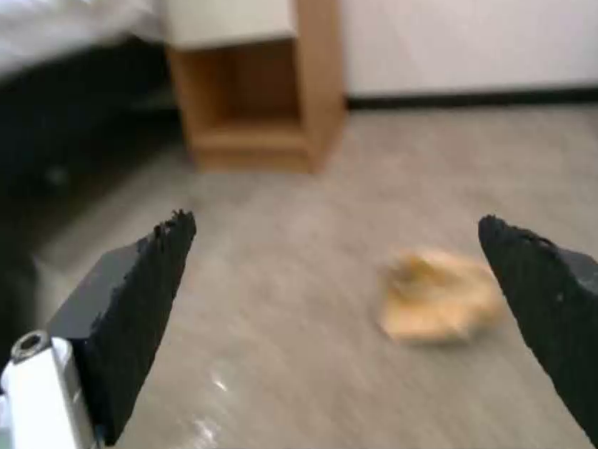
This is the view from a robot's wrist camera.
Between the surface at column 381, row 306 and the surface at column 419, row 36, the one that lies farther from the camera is the surface at column 419, row 36.
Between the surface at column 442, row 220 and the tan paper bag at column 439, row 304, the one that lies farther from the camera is the surface at column 442, row 220.
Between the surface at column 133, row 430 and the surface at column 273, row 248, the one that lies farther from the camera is the surface at column 273, row 248.
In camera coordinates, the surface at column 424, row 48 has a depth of 106cm.
